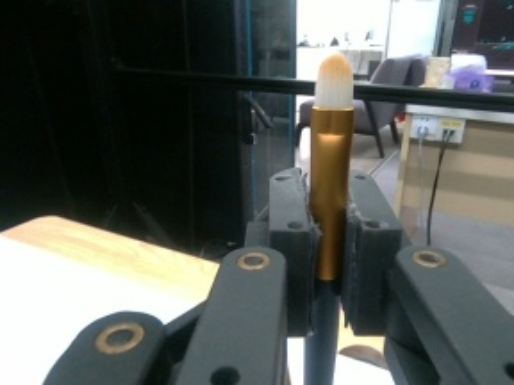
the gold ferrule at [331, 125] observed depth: 9 cm.
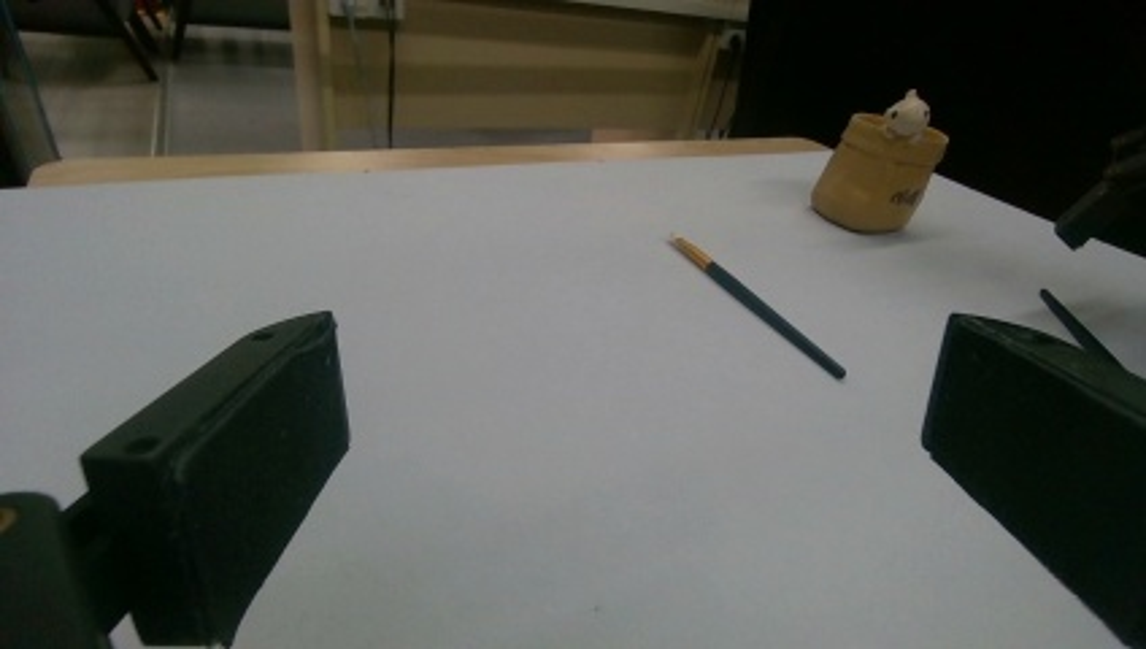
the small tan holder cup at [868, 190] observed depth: 44 cm.
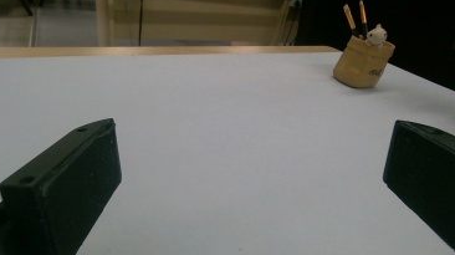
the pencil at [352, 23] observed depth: 46 cm.
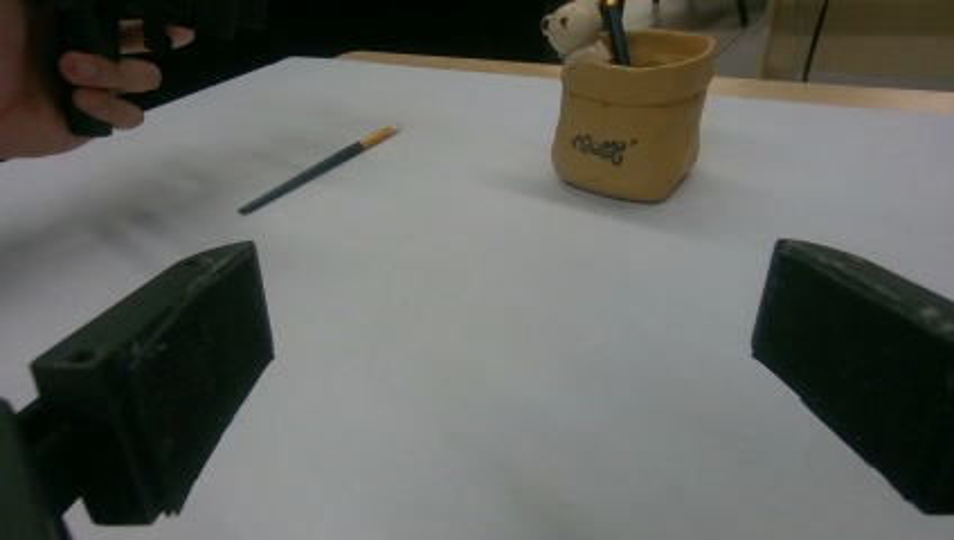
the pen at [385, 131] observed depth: 41 cm.
